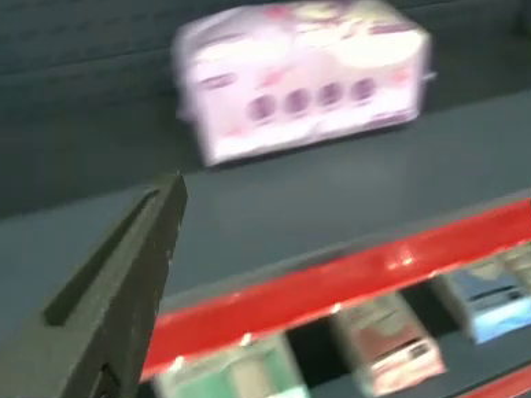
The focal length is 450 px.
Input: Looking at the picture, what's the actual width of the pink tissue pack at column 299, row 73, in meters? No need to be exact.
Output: about 0.12 meters
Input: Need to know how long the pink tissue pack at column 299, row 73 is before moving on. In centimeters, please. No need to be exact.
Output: about 22 centimeters
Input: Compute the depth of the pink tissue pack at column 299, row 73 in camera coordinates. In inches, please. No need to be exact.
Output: about 15 inches
